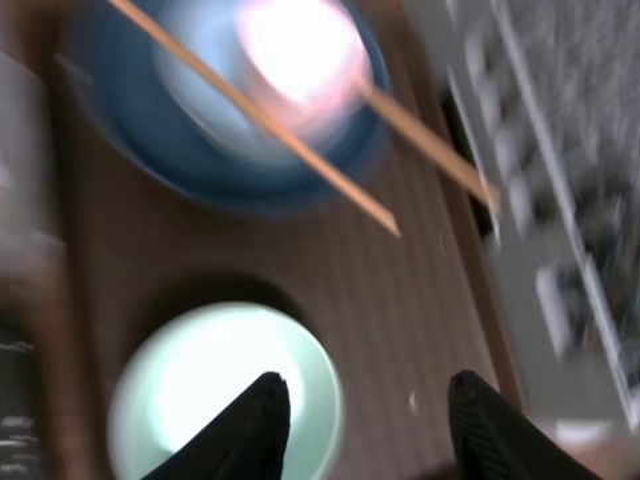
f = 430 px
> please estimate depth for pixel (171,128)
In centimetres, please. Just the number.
31.3
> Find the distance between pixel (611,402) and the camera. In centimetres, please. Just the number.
26.0
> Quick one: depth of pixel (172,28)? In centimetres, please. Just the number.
31.9
